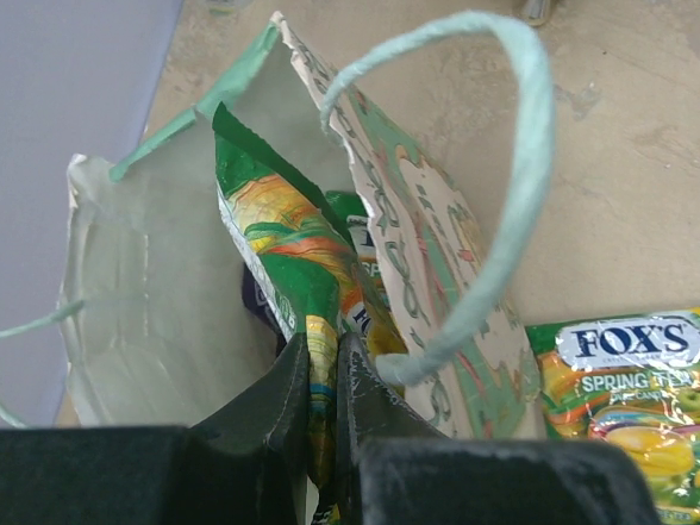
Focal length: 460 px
Which is closest to the camera between the surface at x=589, y=436 and the surface at x=493, y=4? Tell me briefly.
Answer: The surface at x=589, y=436, it seems.
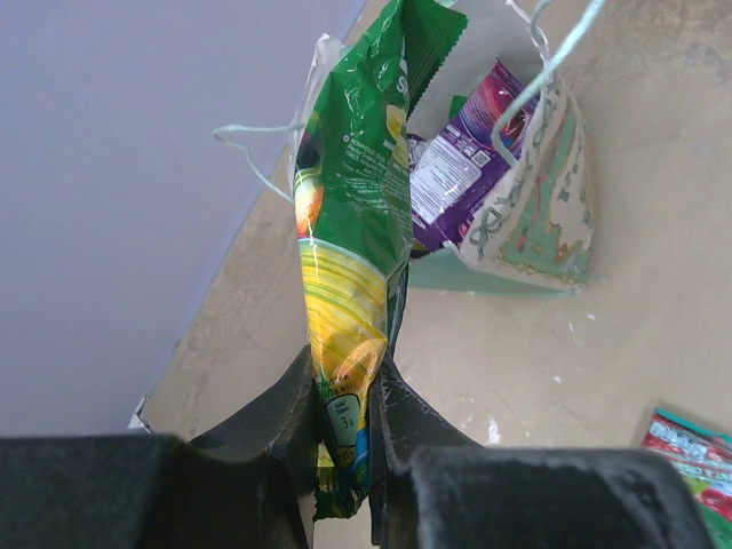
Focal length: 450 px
Which is closest to the camera between the surface at x=321, y=177 and the surface at x=673, y=97? Tell me briefly.
Answer: The surface at x=321, y=177, it seems.
